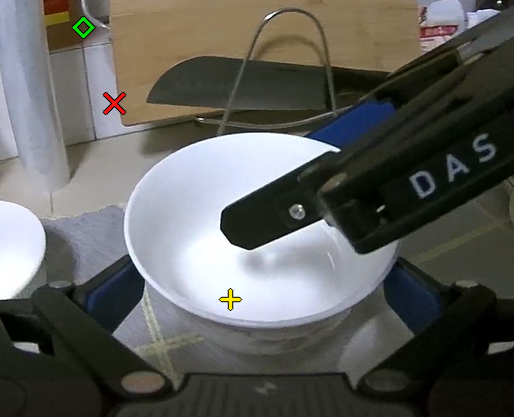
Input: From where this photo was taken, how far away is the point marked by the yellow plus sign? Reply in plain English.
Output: 17.0 cm.
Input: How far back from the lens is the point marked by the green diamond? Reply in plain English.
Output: Maybe 36.4 cm.
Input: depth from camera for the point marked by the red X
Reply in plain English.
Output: About 41.8 cm from the camera.
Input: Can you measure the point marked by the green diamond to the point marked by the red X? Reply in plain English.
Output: Straight line: 9.0 cm.
